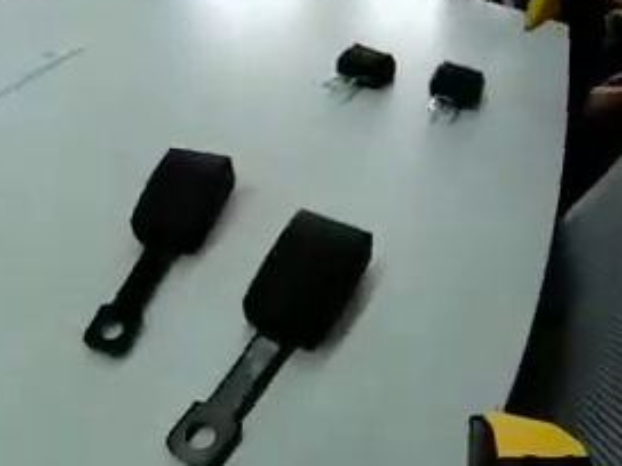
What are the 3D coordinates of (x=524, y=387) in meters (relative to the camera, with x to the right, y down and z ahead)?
(0.126, 0.088, 0.250)

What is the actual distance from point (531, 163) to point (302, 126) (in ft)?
0.60

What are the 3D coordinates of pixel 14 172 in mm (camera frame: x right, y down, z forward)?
(-223, -43, 317)

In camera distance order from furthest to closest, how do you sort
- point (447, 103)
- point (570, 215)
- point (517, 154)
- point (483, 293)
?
point (447, 103) → point (517, 154) → point (570, 215) → point (483, 293)

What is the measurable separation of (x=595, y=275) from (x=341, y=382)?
0.16 m

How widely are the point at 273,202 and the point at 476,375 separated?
16.3 centimetres

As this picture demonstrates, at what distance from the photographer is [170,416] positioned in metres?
0.21

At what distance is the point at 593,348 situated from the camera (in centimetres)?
22.1

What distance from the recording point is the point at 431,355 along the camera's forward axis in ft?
0.79

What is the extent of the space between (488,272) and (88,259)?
0.783 feet

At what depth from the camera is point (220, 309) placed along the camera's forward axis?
25.3 cm

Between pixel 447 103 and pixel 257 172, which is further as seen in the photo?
pixel 447 103

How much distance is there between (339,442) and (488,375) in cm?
8.4

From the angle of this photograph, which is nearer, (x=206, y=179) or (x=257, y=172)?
(x=206, y=179)

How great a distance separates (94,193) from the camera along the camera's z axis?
1.001 ft

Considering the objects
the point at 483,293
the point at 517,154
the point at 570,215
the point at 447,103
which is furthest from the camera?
the point at 447,103

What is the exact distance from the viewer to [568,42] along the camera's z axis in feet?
1.68

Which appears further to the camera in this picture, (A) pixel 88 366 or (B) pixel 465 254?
(B) pixel 465 254

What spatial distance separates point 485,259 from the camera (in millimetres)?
284

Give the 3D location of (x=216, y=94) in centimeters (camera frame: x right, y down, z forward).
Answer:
(-7.8, -11.7, 39.3)

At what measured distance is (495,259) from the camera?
11.18 inches

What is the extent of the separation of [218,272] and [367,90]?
0.730 ft

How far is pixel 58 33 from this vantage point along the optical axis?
0.49 metres
